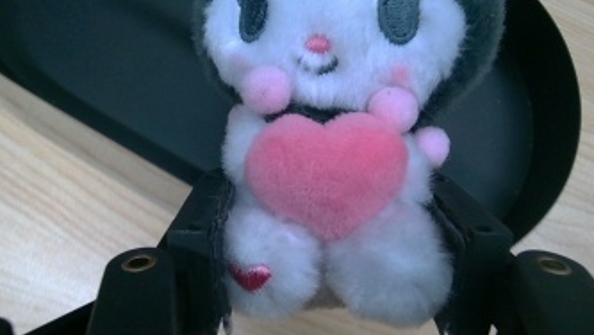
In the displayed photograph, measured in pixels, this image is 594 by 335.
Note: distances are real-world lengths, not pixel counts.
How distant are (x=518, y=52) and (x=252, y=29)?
168mm

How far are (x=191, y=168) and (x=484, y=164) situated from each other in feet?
0.456

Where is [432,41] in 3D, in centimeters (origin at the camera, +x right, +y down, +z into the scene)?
(2.4, -2.3, 7.1)

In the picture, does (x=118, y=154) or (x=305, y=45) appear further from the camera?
(x=118, y=154)

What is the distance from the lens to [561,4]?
0.211 m

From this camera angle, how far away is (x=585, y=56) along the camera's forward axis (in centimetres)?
20.4

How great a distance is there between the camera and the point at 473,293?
71 millimetres

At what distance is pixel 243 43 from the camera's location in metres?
0.074

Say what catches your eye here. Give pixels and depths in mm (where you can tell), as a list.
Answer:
- black oval tray [544,84]: 180 mm
- plush toy [327,138]

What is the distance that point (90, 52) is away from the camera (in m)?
0.190

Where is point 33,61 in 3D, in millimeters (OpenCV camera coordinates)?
(-130, -52, 189)

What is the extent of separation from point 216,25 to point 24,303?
0.160 m

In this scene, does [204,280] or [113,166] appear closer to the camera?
[204,280]

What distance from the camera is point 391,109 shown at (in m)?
0.071

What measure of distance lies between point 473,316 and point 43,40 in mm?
218

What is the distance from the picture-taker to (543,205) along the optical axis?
0.516 feet

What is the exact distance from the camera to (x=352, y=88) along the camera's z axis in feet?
0.237
